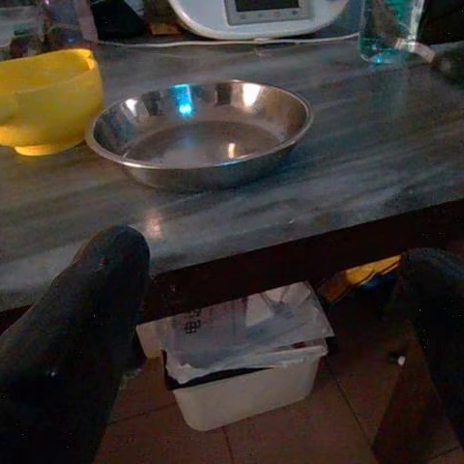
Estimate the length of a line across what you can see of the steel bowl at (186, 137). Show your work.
Physical size ≈ 14.0 cm
Endpoints: (88, 144), (307, 129)
Size in pixels = √((307 − 88)² + (144 − 129)²) = 220 px
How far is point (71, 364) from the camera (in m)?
0.06
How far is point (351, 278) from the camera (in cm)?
81.9
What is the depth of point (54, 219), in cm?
23.7
